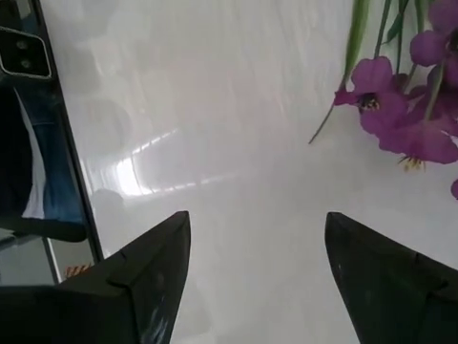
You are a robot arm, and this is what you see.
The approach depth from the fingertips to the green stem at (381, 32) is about 10.0 centimeters.
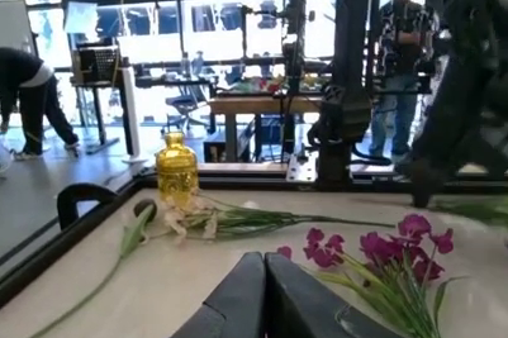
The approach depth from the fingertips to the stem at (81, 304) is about 27.0 centimeters.
